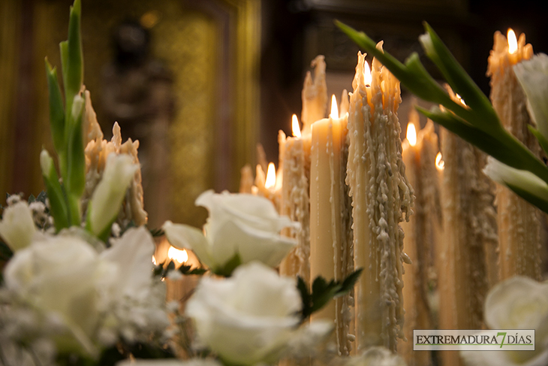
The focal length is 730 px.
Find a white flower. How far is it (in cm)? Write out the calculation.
Pixel: (235, 231)
Opposite edges: (164, 230), (293, 224)
Apparent size = √((293 − 164)² + (230 − 224)²) = 129 px
Physical size ≈ 8.6 cm
Distance from the camera = focal length × physical size ÷ apparent size = 730 × 8.6 ÷ 129 = 48.7 cm
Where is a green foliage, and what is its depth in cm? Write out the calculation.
Pixel: (55, 108)
Opposite edges: (46, 57), (60, 151)
Apparent size = √((60 − 46)² + (151 − 57)²) = 95 px
Physical size ≈ 7.2 cm
Distance from the camera = focal length × physical size ÷ apparent size = 730 × 7.2 ÷ 95 = 55.3 cm
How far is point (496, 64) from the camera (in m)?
0.763
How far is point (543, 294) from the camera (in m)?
0.476
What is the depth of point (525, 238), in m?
0.728
